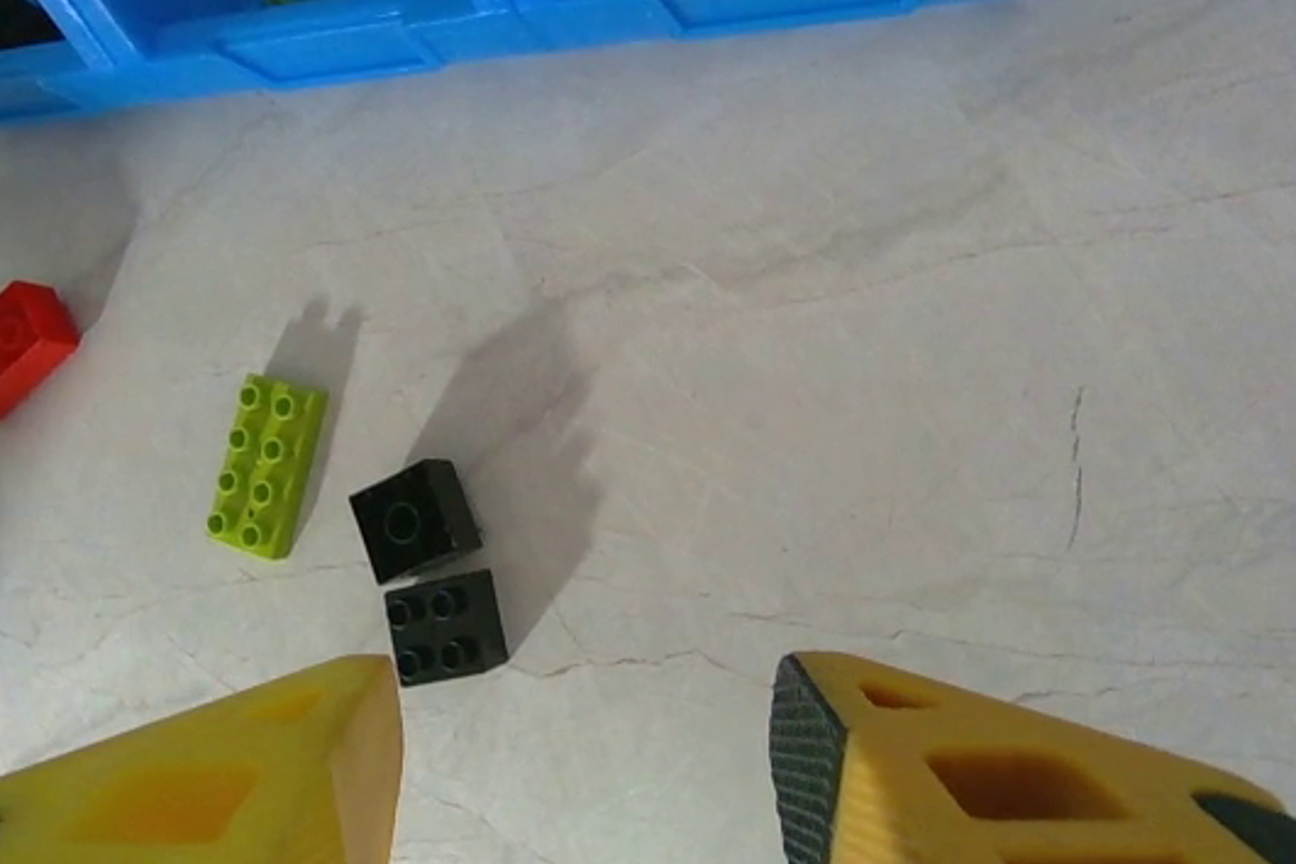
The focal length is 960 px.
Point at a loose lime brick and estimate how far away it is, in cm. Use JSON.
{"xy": [269, 464], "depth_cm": 35.0}
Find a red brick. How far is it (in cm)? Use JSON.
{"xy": [1, 355], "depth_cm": 39.2}
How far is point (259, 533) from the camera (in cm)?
34.2
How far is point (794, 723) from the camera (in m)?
0.086
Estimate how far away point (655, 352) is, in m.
0.315
